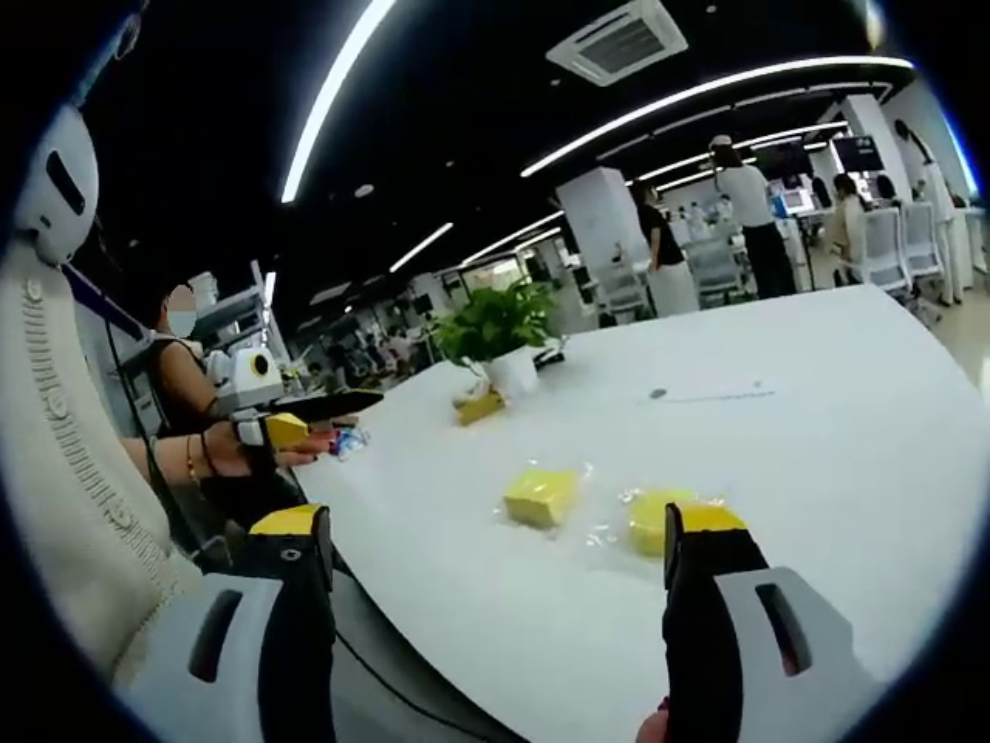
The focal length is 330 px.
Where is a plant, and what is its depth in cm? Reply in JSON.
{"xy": [506, 321], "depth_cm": 88.8}
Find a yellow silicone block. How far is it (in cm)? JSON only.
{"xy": [542, 496], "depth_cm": 40.3}
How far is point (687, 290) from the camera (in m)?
2.383
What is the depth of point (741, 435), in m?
0.368
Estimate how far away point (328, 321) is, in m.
5.611
